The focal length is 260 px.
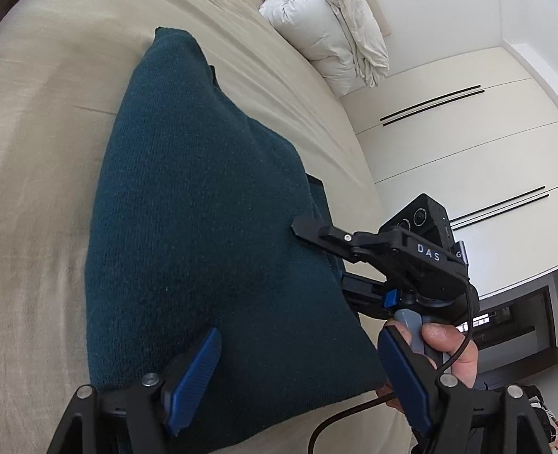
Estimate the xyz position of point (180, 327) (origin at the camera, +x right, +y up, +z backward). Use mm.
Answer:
(-46, -45, -104)

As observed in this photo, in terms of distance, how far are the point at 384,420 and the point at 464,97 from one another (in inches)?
89.23

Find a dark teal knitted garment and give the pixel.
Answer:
(198,242)

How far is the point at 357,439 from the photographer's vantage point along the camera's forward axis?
0.228 meters

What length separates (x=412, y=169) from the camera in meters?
1.670

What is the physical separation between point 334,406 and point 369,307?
0.383 ft

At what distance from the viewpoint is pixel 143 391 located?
0.058 metres

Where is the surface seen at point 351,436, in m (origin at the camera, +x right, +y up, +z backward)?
(0.083, -0.248, -0.218)

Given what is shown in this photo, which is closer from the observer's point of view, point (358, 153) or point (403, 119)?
point (358, 153)

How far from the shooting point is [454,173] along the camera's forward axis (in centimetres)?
145.7

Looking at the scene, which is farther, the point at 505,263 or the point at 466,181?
the point at 466,181

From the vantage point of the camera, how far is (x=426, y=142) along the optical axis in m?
1.636

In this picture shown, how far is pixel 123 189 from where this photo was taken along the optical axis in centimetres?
10.1

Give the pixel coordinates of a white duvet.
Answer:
(332,26)

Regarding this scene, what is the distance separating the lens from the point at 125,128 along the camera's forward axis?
109 mm

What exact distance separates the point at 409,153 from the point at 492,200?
72.8 cm

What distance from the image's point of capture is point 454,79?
154.7 cm

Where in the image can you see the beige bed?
[29, 180]

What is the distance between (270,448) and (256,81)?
0.487 meters

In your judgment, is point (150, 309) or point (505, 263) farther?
point (505, 263)
